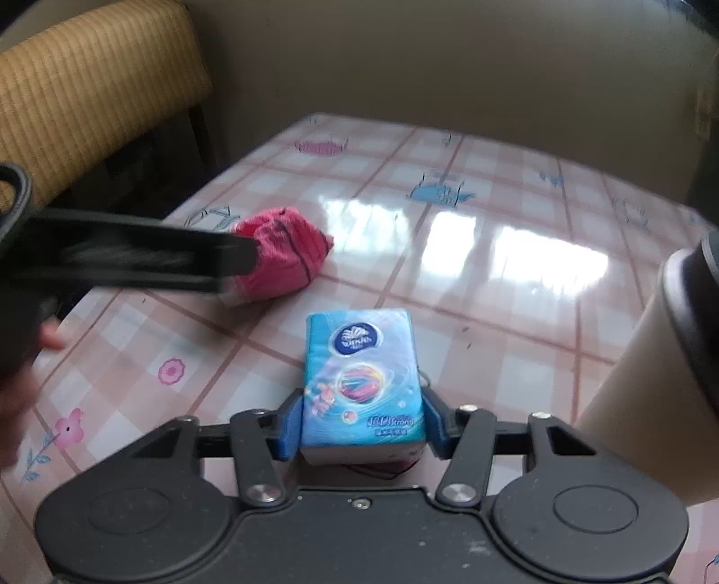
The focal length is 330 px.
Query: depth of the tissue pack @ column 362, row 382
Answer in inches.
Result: Roughly 4.8 inches from the viewpoint.
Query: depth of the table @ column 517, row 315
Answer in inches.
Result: Roughly 7.2 inches from the viewpoint.
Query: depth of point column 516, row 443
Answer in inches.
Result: Roughly 3.3 inches from the viewpoint.
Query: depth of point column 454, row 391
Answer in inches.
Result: Roughly 6.1 inches from the viewpoint.
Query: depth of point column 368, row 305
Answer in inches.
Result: Roughly 7.6 inches from the viewpoint.
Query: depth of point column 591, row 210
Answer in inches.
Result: Roughly 10.1 inches from the viewpoint.
